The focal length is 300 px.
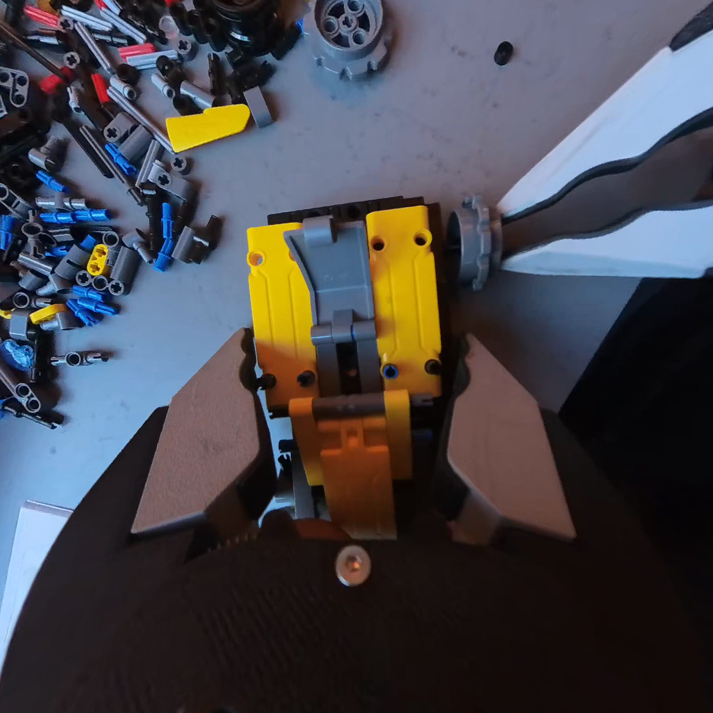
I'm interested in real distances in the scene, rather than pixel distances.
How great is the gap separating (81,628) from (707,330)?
0.332 metres

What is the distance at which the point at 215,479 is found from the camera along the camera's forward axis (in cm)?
6.7

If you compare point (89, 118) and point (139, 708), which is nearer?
point (139, 708)

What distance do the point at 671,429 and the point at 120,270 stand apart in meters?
0.318

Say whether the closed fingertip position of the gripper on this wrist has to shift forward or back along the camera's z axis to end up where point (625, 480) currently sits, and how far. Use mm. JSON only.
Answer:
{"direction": "forward", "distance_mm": 35}

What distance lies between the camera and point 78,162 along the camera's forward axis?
0.144 m

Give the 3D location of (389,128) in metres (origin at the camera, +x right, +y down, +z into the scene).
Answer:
(0.016, -0.111, 0.146)

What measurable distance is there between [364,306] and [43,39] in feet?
0.633

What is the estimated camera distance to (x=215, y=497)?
0.064m

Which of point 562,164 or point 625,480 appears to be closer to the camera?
point 562,164

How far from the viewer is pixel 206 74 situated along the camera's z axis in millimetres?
143

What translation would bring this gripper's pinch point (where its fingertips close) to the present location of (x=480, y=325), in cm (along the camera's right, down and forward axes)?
(6.3, -0.1, -0.1)

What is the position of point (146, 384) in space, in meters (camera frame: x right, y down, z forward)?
(-0.106, 0.014, 0.150)

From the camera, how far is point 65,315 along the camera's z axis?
0.466ft

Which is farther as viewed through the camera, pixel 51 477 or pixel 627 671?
pixel 51 477

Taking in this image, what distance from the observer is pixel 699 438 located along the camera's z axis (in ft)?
0.563

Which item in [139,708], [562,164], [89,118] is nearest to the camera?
[139,708]

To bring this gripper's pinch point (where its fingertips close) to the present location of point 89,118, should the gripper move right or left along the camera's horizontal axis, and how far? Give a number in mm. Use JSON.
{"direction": "left", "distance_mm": 123}

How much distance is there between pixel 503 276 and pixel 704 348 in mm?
171

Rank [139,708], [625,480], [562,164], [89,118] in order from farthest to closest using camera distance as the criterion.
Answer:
1. [625,480]
2. [89,118]
3. [562,164]
4. [139,708]

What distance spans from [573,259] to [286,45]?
6.30 inches

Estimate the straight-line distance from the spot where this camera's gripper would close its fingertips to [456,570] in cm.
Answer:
11.6

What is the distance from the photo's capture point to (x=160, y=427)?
8.0 centimetres

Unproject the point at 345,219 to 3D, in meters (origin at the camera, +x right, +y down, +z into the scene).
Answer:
(-0.005, -0.057, 0.125)

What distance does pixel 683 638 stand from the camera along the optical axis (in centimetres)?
4.5

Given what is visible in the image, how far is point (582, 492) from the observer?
0.213ft

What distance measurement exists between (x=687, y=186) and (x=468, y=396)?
17.1 centimetres
